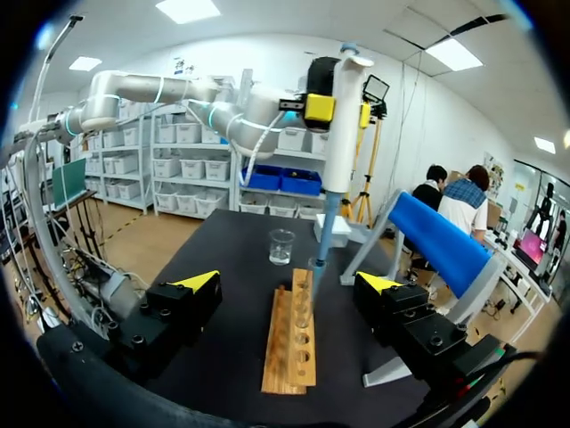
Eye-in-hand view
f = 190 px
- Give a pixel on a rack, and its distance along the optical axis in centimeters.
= [294, 344], 21.2 centimetres
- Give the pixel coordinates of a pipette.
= [342, 116]
